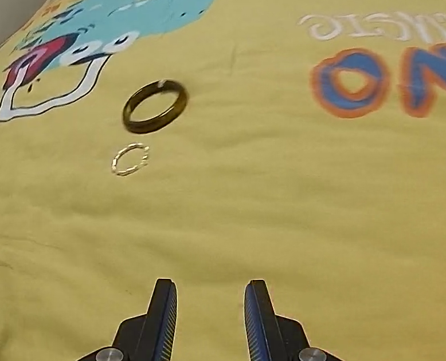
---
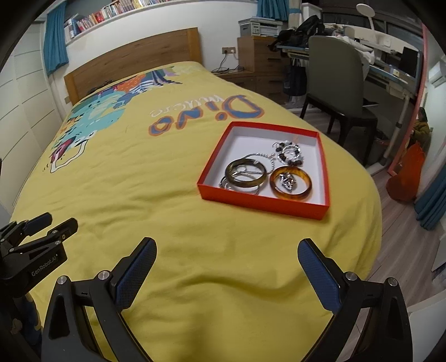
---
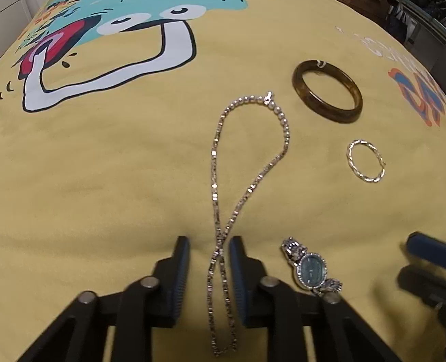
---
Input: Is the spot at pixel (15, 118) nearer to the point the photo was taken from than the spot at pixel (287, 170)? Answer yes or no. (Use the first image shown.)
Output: No.
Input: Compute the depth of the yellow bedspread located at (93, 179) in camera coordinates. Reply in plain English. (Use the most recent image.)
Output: It's roughly 12.3 cm from the lens.
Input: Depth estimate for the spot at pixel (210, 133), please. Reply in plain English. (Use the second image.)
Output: The depth is 41.1 cm.
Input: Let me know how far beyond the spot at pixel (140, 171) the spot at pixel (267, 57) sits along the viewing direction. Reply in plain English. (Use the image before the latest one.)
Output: By about 101.4 cm.
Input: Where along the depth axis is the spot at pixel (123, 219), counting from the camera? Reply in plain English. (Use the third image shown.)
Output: 11.3 cm or so.
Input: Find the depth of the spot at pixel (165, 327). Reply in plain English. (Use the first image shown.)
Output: The depth is 8.9 cm.
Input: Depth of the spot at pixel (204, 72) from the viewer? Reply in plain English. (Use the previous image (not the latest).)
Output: Roughly 116.2 cm.
